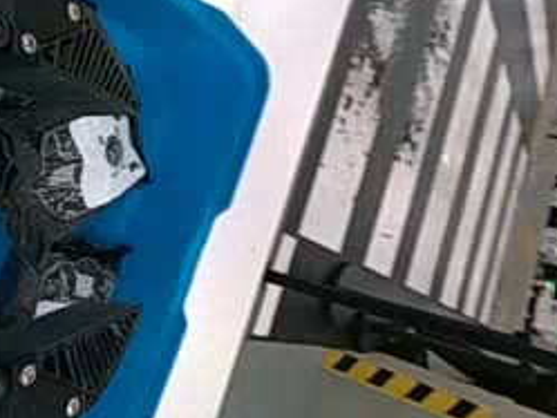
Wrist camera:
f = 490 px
The z-distance from the camera to point 379,195 is 2.6 metres.
Looking at point 499,65 and point 157,99, what sits nearer the lens is point 157,99.
Given point 506,179 and point 215,276, the farther one from the lens is point 506,179.
